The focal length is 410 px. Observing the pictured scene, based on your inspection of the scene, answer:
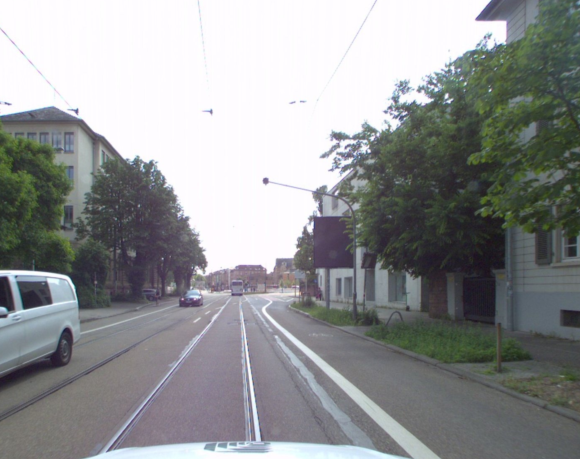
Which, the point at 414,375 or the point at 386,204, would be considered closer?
the point at 414,375

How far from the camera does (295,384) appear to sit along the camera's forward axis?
6244mm

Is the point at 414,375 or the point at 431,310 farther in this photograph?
the point at 431,310

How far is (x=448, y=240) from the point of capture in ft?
54.2

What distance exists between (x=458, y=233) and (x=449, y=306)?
4963 mm

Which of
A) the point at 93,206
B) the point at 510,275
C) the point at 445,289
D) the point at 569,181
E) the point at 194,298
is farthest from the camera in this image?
the point at 93,206

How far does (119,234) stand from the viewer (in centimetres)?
3831

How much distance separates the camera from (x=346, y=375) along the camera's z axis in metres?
7.10

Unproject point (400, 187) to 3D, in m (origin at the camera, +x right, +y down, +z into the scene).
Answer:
(3.80, -1.38, 15.75)

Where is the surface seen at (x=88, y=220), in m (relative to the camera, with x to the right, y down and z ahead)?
(-21.91, -1.04, 41.67)

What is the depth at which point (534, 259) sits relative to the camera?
1381 cm

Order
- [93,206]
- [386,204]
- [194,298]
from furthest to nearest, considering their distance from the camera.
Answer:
[93,206] > [194,298] > [386,204]

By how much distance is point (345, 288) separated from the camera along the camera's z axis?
43190 millimetres

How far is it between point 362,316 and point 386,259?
364cm

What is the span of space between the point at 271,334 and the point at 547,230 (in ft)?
27.7

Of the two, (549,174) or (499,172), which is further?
(499,172)

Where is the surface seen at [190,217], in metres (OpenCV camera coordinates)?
(-15.10, -1.64, 59.86)

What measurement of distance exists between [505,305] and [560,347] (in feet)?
14.2

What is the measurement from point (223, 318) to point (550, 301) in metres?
13.6

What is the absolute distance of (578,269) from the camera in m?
12.2

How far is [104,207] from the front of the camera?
40271 millimetres

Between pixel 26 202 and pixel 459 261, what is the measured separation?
18.4m

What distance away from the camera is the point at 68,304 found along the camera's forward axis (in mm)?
7690
